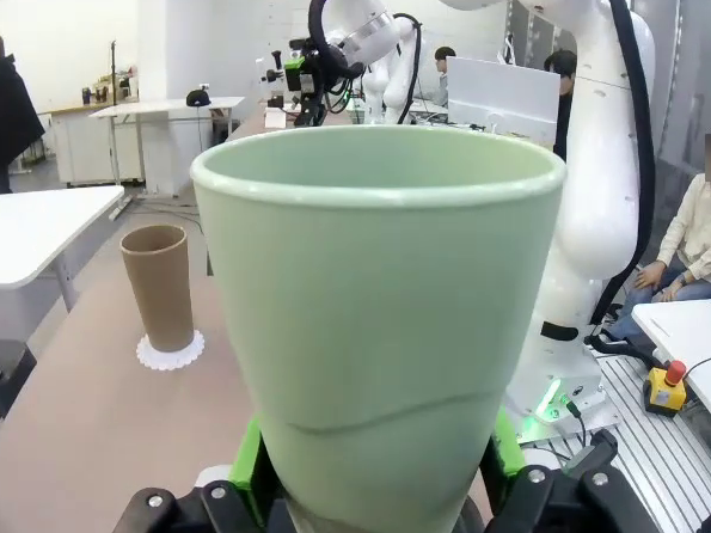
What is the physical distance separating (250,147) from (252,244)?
43 mm

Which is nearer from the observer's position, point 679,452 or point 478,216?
point 478,216

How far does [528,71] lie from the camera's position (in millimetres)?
1768

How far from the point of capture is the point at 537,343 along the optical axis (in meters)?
0.621

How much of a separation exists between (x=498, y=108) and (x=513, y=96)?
105 mm

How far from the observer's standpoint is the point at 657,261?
188.1 cm

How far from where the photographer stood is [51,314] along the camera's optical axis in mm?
1909

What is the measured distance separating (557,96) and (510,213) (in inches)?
80.93

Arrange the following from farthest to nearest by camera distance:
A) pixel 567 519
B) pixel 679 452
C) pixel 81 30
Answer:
1. pixel 81 30
2. pixel 679 452
3. pixel 567 519

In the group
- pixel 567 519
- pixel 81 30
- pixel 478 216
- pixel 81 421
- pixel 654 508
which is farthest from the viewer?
pixel 81 30

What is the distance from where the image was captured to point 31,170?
14.183ft

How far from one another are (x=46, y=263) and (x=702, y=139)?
3491mm

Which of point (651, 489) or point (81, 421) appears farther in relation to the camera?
point (651, 489)

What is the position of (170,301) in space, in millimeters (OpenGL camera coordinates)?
(-229, -43, -500)

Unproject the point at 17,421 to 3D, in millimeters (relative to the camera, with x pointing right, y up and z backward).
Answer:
(-417, -188, -390)

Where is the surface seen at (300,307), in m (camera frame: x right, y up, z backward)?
(-0.009, -0.006, -0.067)

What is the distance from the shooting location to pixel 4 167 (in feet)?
8.583

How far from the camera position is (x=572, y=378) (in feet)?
2.073

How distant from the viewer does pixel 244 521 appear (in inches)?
3.27

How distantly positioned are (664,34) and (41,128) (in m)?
5.187

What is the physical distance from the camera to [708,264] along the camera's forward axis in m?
1.651

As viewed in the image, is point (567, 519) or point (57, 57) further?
point (57, 57)

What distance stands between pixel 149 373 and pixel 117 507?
200 mm
